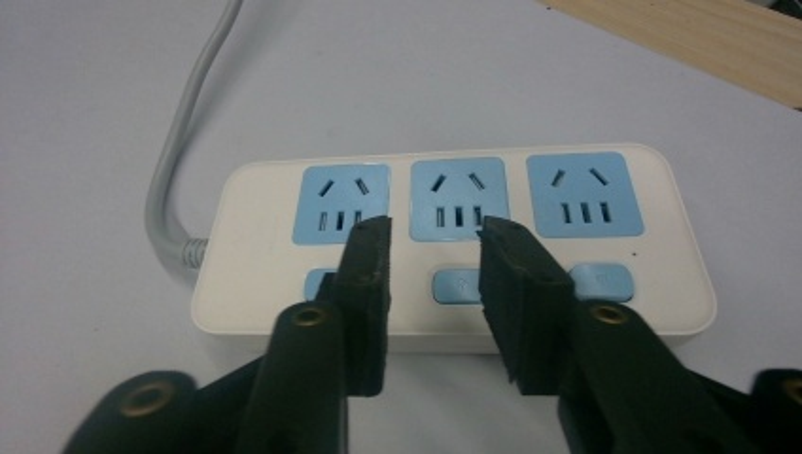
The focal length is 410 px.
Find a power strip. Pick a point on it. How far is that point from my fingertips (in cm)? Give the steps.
Where the fingertips would meet: pixel (432, 250), depth ~ 11.2 cm
Power strip: pixel (591, 193), depth ~ 13.9 cm
Forward = object depth - fingertip depth = 13.9 - 11.2 = 2.7 cm
Right of the fingertips ~ 5.6 cm
Down from the fingertips ~ -1.8 cm
Straight-line distance = sqrt(forward**2 + right**2 + down**2) = sqrt(2.7**2 + 5.6**2 + (-1.8)**2) = 6.5 cm
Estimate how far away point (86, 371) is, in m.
0.16
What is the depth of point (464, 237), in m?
0.14
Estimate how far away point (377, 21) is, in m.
0.25
